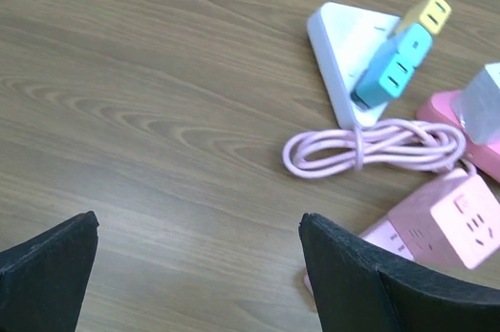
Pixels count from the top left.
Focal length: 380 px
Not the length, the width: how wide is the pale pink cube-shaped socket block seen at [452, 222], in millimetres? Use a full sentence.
The width of the pale pink cube-shaped socket block seen at [452, 222] is 81 millimeters.

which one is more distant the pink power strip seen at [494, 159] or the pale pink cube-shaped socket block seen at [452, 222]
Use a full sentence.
In terms of distance to the camera, between the pink power strip seen at [494, 159] and the pale pink cube-shaped socket block seen at [452, 222] the larger belongs to the pink power strip.

